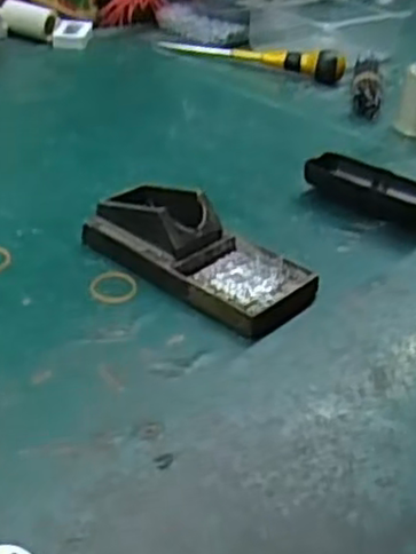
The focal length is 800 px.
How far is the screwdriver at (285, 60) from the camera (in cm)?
97.8
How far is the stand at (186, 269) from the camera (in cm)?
57.0
